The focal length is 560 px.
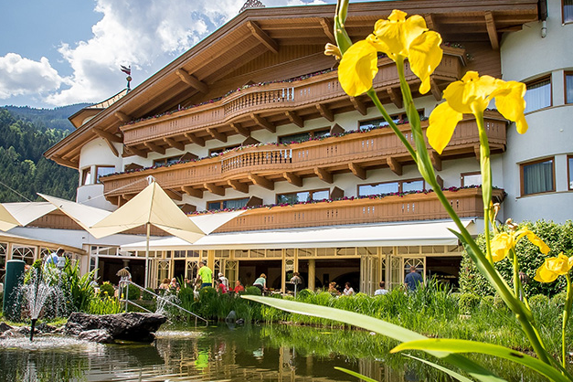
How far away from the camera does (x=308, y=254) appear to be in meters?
22.4

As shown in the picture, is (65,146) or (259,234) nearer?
(259,234)

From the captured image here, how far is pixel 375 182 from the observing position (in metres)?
22.0

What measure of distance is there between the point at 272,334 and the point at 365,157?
1023 cm

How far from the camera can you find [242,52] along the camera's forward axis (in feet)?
88.3

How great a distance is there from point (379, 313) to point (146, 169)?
63.0 feet

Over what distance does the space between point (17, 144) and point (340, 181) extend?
6252 cm

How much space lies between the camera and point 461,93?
1.25 m

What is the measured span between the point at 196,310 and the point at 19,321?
4.83 meters

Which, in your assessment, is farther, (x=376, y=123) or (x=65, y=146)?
(x=65, y=146)

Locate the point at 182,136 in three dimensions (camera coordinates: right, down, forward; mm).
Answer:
(-5228, -2739, 28326)

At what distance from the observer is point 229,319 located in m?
15.5

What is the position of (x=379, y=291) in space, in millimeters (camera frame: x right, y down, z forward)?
(2626, 2838, 15859)

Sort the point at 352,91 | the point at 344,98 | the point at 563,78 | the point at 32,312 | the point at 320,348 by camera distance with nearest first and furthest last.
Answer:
the point at 352,91
the point at 320,348
the point at 32,312
the point at 563,78
the point at 344,98

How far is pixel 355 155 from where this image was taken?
2112cm

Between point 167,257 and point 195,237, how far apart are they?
23.4 feet

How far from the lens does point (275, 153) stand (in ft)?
77.3

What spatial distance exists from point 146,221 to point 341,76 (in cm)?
1558

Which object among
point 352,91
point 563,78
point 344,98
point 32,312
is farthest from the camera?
point 344,98

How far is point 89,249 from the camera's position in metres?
28.9

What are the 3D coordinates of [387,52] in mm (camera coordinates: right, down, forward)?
(223, -307, 1232)

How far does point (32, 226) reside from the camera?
88.7ft

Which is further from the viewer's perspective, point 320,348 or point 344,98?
point 344,98
